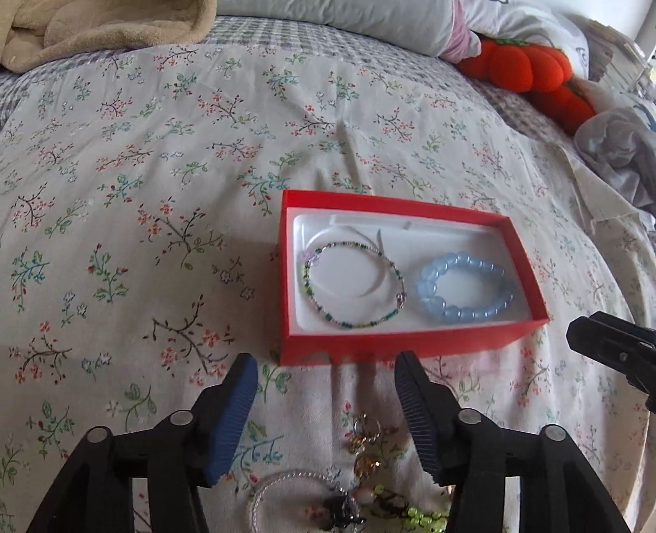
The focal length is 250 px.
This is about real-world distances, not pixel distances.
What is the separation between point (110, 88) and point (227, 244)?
347 mm

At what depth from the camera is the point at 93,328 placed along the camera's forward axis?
15.2cm

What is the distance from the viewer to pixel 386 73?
14.21 inches

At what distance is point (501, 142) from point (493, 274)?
1.066ft

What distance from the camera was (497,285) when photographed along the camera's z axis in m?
0.194

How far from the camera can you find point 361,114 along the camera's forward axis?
350 mm

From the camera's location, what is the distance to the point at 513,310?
7.22 inches

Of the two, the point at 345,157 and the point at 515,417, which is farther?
the point at 345,157

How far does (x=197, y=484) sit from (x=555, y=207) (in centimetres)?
54.2

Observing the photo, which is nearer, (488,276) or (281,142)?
(488,276)

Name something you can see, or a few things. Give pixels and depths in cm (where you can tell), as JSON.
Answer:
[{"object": "floral bedspread", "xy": [123, 205], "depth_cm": 20.3}, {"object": "chunky blue bead bracelet", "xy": [465, 289]}, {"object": "thin seed-bead bracelet", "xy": [355, 285]}, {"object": "red box", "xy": [410, 345]}]

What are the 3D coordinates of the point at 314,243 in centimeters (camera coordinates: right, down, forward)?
(-0.9, -2.1, 18.6)

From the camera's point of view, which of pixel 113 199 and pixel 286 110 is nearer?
pixel 113 199

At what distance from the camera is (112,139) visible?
24.5 centimetres

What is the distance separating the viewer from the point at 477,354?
208 mm

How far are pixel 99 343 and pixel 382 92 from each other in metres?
0.421

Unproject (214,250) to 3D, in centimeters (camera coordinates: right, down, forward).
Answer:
(-8.2, -1.8, 20.3)

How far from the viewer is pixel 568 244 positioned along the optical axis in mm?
314
